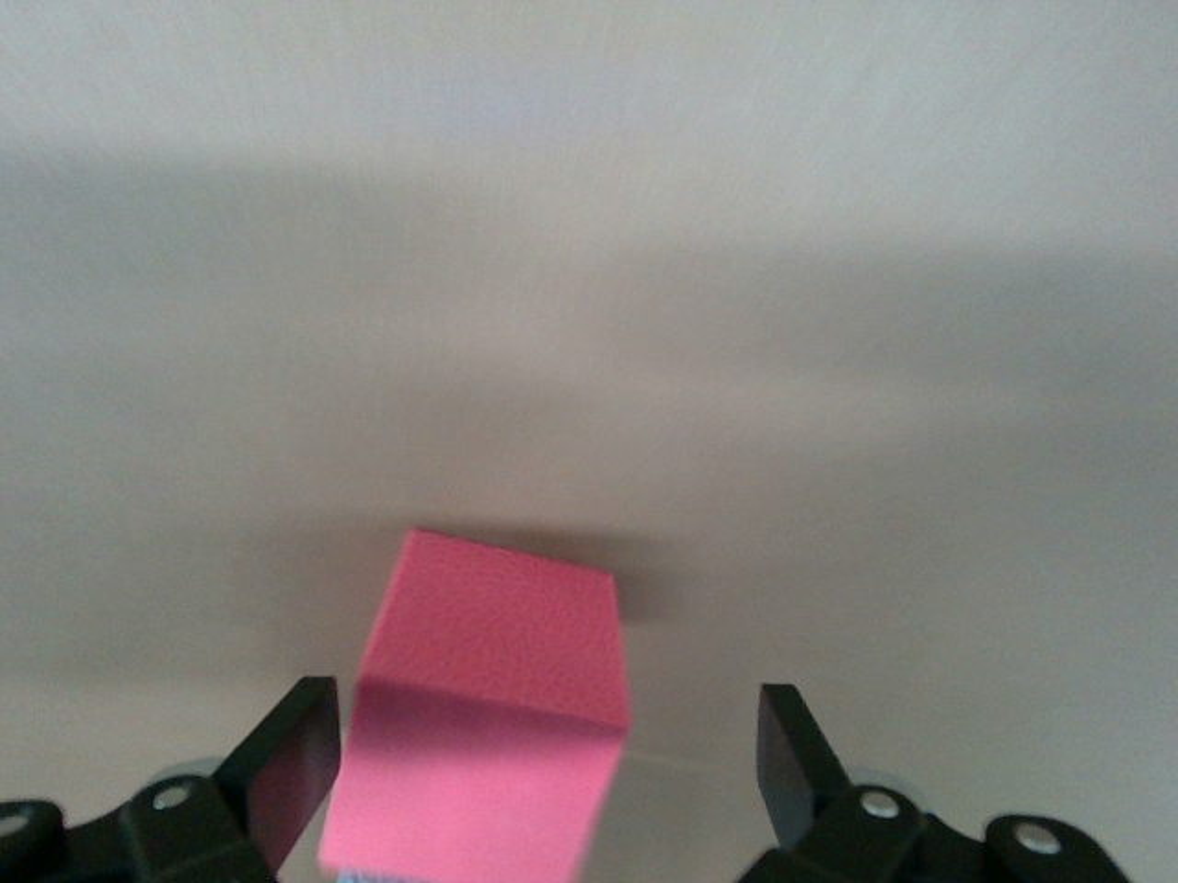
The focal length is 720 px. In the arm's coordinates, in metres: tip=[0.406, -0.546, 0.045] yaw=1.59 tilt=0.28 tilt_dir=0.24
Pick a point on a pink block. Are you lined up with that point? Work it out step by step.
Pink block: at (492, 703)
Going straight down, the gripper lands at: (549, 719)
Gap right in the image ≈ -0.011 m
Gap up in the image ≈ 0.018 m
Image right, in the arm's axes = (cos(yaw), sin(yaw)) = (cos(1.59), sin(1.59)) = (-0.019, 1.000)
Image up, in the arm's axes = (-sin(yaw), cos(yaw)) = (-1.000, -0.019)
Move = gap right × image right + gap up × image up = -0.011 × (-0.019, 1.000) + 0.018 × (-1.000, -0.019) = (-0.018, -0.011) m
New position = tip + move = (0.406, -0.546) + (-0.018, -0.011) = (0.388, -0.557) m
Distance to move = √((-0.018)² + (-0.011)²) = 0.021 m
Lined up (within 0.02 m)? 0.021 ≥ 0.02, so no
